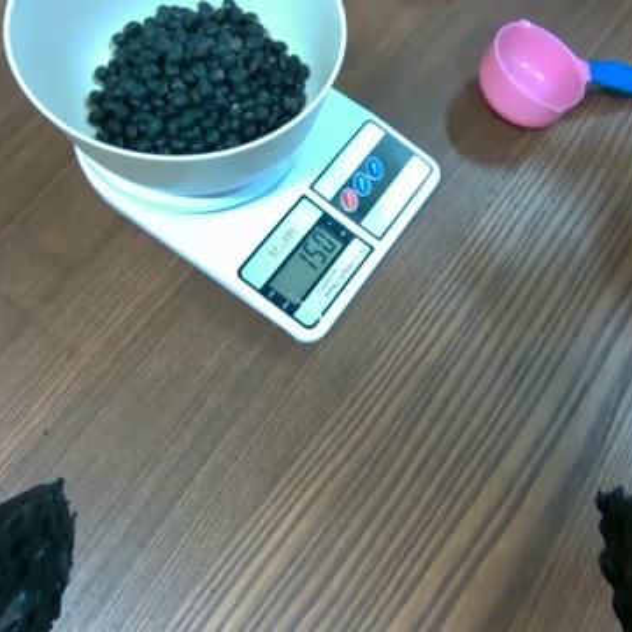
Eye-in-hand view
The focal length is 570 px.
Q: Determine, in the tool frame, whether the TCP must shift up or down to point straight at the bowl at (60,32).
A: up
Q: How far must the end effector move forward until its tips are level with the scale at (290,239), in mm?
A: 255 millimeters
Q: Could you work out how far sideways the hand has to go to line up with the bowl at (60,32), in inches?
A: 6.2 inches left
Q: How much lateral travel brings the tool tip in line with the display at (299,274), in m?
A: 0.030 meters left
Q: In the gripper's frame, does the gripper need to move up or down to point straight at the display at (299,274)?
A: down
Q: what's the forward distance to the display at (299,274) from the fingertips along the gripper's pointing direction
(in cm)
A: 24.2 centimeters
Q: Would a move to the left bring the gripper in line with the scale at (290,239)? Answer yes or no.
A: yes
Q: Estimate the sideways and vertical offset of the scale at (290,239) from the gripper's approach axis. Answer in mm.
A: 35 millimeters left; 35 millimeters down
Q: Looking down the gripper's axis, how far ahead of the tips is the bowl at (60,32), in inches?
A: 10.8 inches
